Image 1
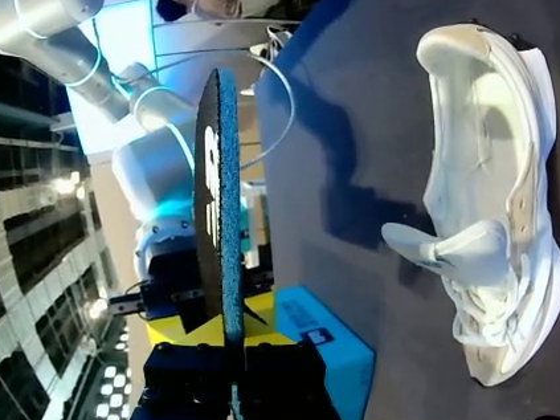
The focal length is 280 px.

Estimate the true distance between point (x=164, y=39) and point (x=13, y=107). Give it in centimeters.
399 cm.
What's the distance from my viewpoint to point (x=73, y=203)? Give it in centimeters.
517 cm.
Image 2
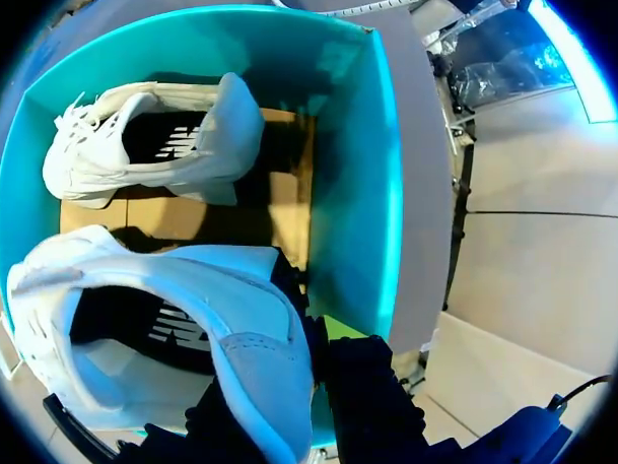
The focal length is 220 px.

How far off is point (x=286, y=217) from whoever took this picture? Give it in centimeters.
22 cm.
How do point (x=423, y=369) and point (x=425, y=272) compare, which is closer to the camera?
Point (x=425, y=272).
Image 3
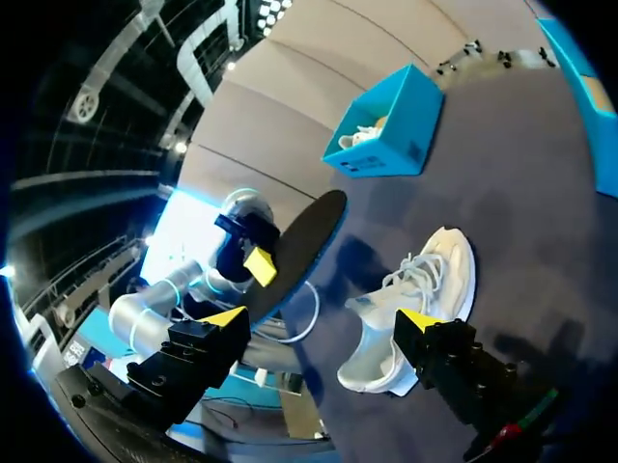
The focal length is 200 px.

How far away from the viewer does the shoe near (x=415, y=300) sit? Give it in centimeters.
22 cm.
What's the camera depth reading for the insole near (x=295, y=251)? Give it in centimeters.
19 cm.
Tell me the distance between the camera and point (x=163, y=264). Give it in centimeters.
141 cm.
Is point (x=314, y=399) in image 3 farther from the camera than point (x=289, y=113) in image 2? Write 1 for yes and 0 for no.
1
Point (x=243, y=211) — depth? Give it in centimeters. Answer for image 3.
31 cm.
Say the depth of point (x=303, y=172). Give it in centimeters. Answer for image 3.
185 cm.
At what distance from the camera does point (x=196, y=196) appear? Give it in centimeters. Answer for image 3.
164 cm.
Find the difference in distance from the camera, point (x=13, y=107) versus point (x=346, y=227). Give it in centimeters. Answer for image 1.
239 cm.
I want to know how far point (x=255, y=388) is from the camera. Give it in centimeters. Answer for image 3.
186 cm.
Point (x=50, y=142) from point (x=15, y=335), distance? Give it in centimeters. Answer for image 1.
402 cm.
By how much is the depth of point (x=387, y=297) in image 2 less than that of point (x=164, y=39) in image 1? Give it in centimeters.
145 cm.
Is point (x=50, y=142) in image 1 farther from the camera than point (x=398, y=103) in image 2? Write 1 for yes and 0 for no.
1
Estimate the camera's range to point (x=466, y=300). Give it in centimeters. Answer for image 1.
16 cm.
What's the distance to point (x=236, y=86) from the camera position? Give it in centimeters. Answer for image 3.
133 cm.
